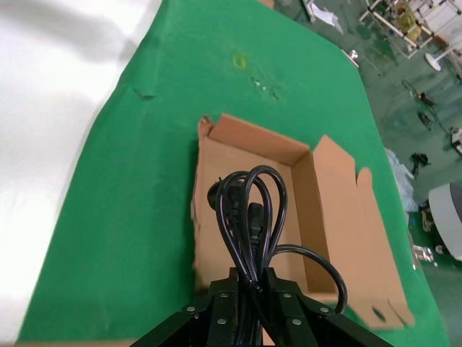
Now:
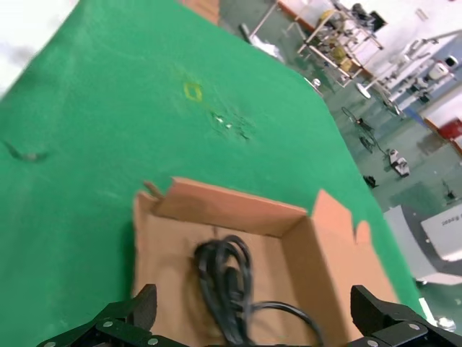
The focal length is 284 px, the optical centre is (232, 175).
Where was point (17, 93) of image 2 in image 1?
[136, 62]
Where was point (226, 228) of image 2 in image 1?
[253, 153]
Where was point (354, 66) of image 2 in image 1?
[424, 34]
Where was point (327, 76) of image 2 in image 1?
[391, 46]
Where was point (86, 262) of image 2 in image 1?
[172, 155]
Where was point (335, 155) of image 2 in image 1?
[356, 118]
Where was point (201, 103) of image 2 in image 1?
[245, 70]
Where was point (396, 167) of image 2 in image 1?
[457, 147]
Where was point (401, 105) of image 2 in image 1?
out of view
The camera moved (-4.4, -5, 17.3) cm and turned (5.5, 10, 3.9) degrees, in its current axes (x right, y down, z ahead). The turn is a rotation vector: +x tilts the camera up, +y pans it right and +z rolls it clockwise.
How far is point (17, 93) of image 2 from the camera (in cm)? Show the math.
Same point in image 1: (136, 62)
Lens distortion: small
Corrected for the turn = (136, 62) rotated by (-5.5, -10, -3.9) degrees = (74, 94)
Shift in x = 74 - 17 = 57 px
Pixels from centre = 74 - 232 = -158 px
Depth = (focal length * move right - pixels from centre * move ahead) / shift = (284 * (-4.4) - (-158) * 17.3) / 57 = (-1249.6 - (-2733.4)) / 57 = 1483.8 / 57 = 26.0 cm
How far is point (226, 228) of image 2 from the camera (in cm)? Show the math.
Same point in image 1: (253, 153)
Lens distortion: small
Corrected for the turn = (253, 153) rotated by (-5.5, -10, -3.9) degrees = (203, 181)
Shift in y = 181 - 228 = -47 px
Pixels from centre = 181 - 175 = 6 px
Depth = (focal length * move down - pixels from centre * move ahead) / shift = (284 * (-5) - 6 * 17.3) / (-47) = (-1420 - 103.8) / (-47) = -1523.8 / (-47) = 32.4 cm
